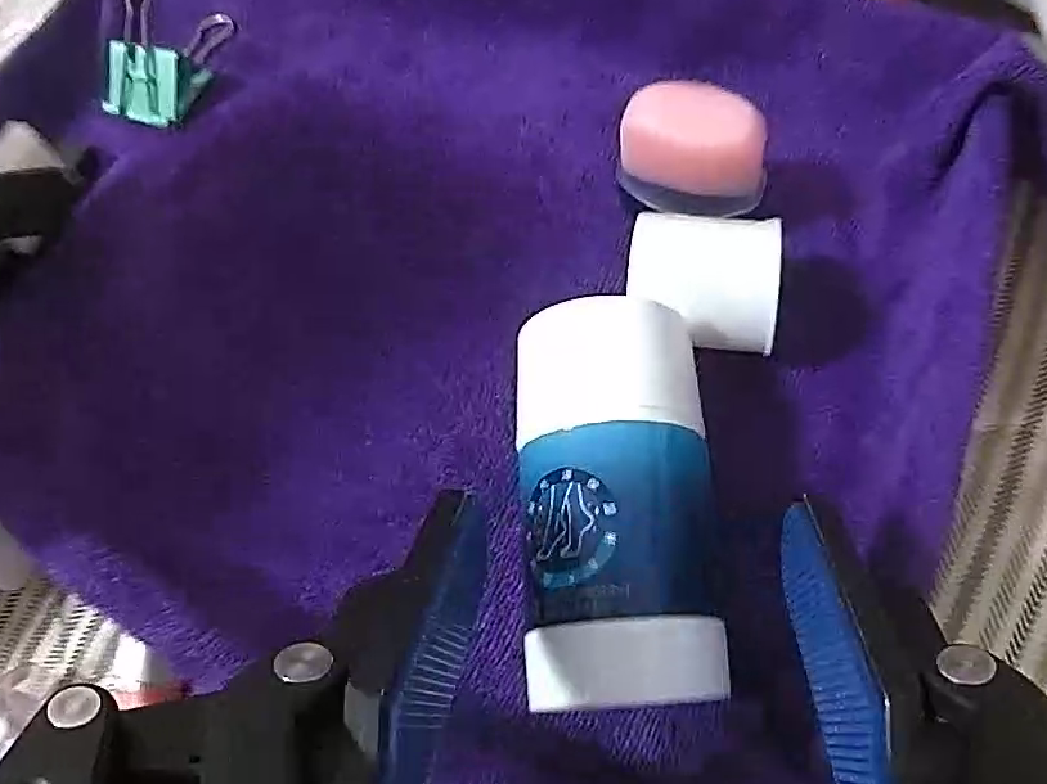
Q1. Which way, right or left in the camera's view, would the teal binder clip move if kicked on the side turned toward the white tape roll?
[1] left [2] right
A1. 1

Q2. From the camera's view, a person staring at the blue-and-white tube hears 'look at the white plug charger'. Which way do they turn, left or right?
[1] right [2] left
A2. 2

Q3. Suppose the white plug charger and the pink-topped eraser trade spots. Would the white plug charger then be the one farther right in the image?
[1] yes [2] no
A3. 1

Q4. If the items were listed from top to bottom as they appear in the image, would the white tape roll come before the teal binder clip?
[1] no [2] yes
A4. 1

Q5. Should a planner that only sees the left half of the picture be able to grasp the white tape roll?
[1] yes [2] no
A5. 2

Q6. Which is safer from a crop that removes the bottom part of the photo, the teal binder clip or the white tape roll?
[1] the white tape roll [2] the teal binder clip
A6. 2

